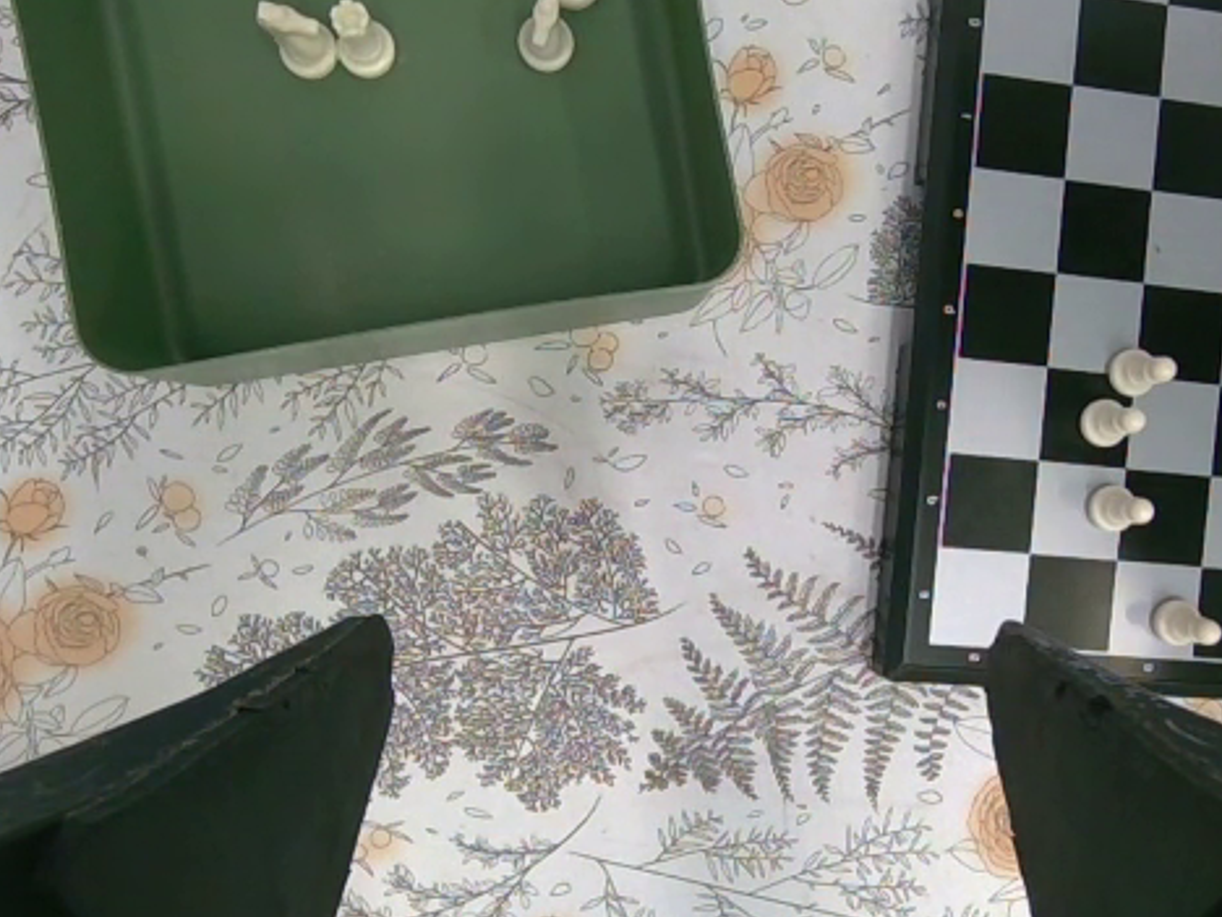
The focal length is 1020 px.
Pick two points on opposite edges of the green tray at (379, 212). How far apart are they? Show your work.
Real span: about 18.8 cm
Edge pixels: (44, 138), (704, 33)
Span in the image = sqrt((704 - 44)^2 + (138 - 33)^2) = 668 px
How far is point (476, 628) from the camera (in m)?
0.341
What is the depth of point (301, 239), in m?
0.328
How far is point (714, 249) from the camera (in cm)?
32.4
